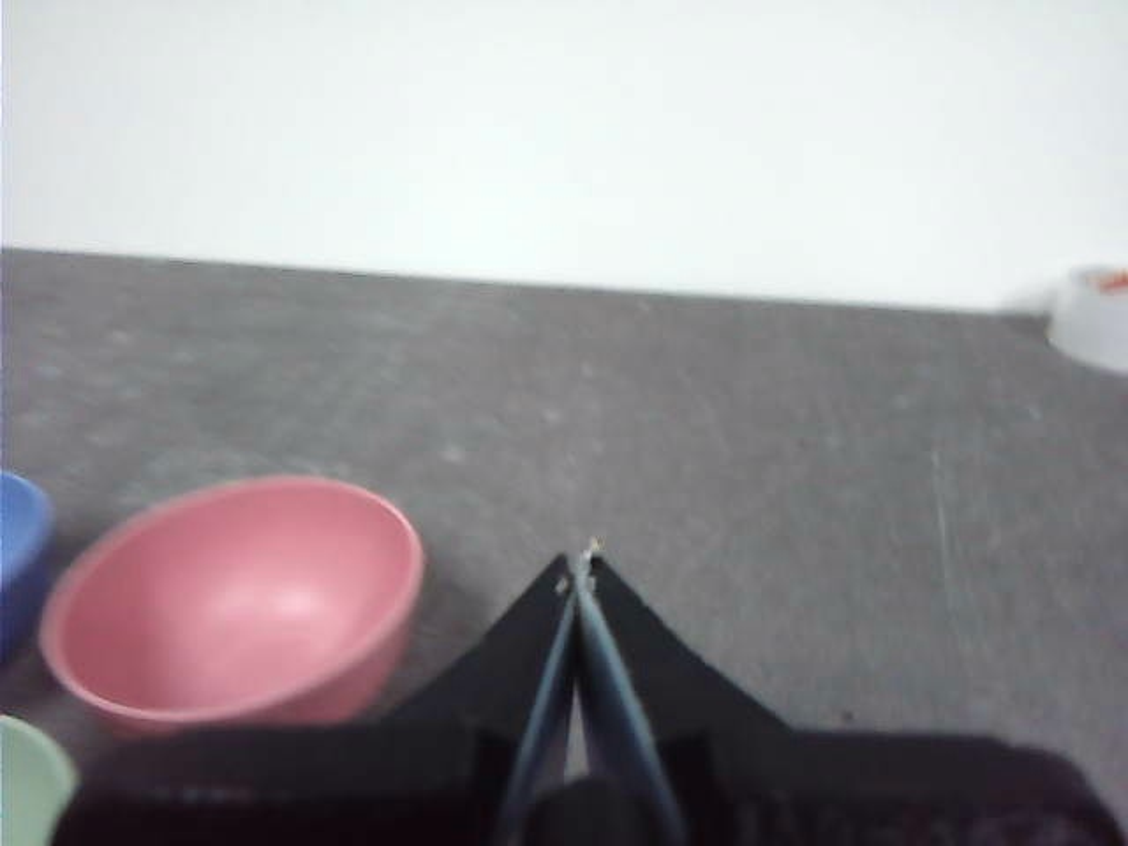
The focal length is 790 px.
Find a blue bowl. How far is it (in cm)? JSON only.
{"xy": [25, 506], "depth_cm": 40.3}
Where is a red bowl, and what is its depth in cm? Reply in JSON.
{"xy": [252, 600], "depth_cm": 40.9}
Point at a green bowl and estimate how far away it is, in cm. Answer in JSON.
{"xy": [37, 771], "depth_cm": 27.8}
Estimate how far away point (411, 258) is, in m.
0.855
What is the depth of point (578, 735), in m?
0.290
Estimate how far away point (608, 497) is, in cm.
52.3
